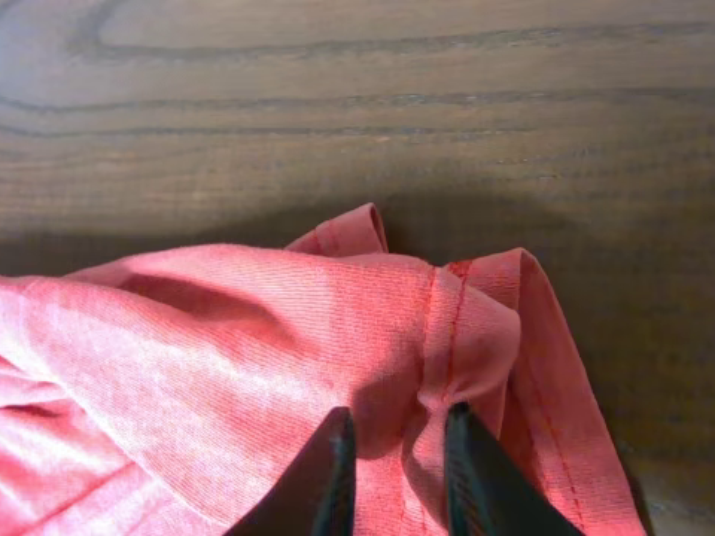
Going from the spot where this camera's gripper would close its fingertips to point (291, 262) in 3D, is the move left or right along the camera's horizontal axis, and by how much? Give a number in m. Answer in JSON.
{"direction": "left", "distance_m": 0.022}

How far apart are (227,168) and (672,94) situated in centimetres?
13.8

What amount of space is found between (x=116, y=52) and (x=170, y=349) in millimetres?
156

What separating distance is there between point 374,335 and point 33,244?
0.200m

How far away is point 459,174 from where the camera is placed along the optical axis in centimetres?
13.2

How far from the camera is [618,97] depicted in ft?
0.373

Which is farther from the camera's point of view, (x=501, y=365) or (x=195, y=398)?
(x=195, y=398)

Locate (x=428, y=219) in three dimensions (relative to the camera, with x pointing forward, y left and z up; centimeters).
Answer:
(13.5, -2.0, 1.4)

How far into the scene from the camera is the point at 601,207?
0.371 feet

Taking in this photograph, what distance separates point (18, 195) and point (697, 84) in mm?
273

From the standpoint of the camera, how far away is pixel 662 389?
103mm

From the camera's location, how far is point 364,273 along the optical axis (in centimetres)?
10.0

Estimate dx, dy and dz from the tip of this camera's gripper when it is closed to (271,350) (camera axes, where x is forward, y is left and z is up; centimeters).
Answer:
(1.3, 2.6, 1.6)

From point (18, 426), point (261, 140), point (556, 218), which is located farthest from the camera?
point (18, 426)

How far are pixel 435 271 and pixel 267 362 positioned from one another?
4.2cm

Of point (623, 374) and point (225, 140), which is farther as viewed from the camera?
point (225, 140)

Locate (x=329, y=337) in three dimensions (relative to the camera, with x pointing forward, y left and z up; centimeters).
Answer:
(10.2, 0.6, -1.4)

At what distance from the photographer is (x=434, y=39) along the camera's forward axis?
5.53 inches

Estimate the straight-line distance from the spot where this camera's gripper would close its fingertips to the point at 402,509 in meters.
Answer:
0.019

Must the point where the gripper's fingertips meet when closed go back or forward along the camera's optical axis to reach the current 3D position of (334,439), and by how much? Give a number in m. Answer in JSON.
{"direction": "back", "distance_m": 0.018}

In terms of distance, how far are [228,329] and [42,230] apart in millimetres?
159

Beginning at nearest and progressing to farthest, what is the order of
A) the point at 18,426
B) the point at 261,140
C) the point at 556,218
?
the point at 556,218, the point at 261,140, the point at 18,426

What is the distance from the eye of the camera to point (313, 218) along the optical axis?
154mm

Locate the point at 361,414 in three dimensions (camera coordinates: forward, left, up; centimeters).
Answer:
(9.7, -0.1, -2.9)

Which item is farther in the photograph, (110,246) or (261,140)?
(110,246)

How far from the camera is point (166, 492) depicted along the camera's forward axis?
15.0 cm

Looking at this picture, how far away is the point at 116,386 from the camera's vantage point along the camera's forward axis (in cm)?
13.5
